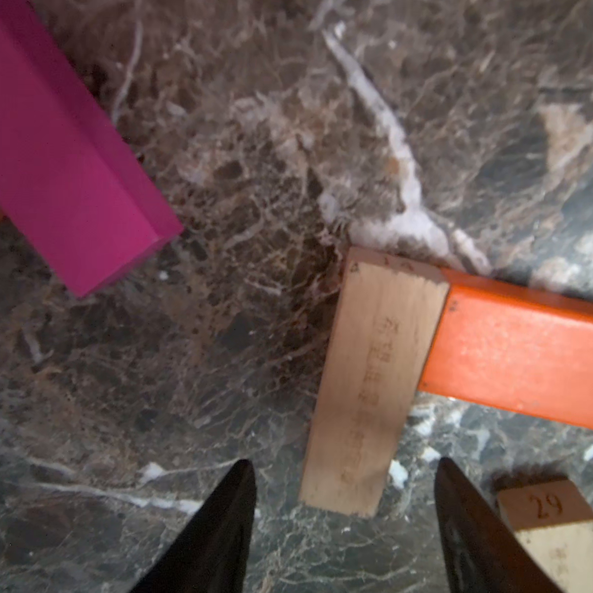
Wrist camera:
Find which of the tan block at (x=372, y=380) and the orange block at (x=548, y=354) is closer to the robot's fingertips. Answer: The tan block sits closer.
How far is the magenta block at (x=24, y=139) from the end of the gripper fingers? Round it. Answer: About 0.11 m straight-line.
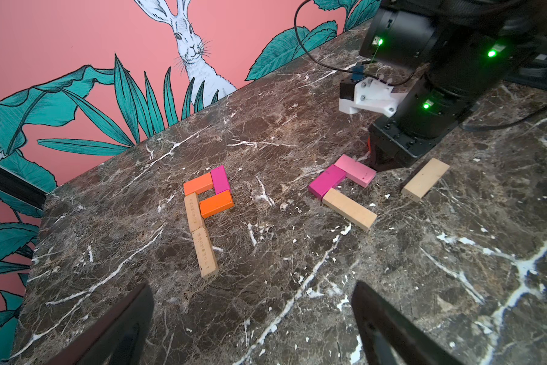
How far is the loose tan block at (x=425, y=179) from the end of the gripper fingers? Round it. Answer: About 0.34 m straight-line.
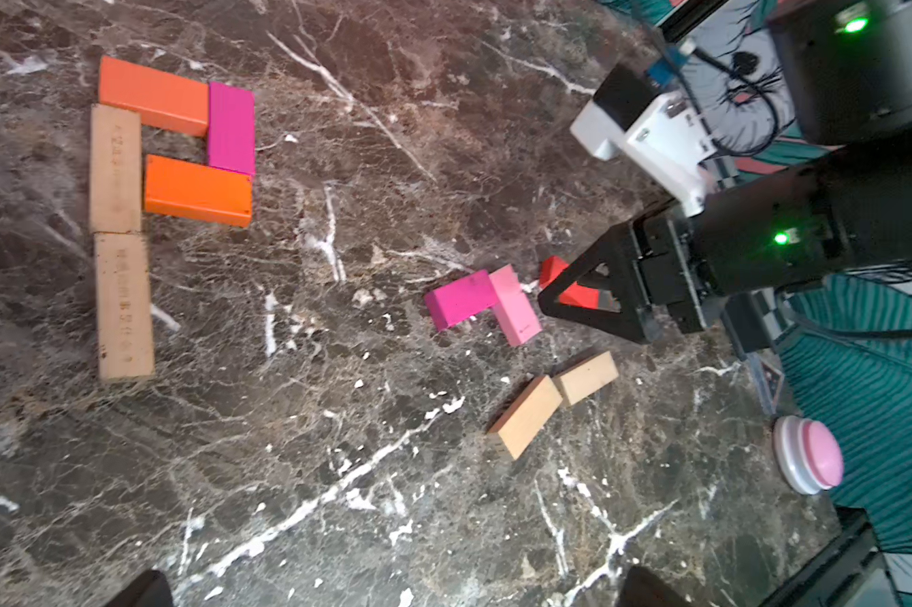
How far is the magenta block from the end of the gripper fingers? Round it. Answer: About 0.29 m straight-line.
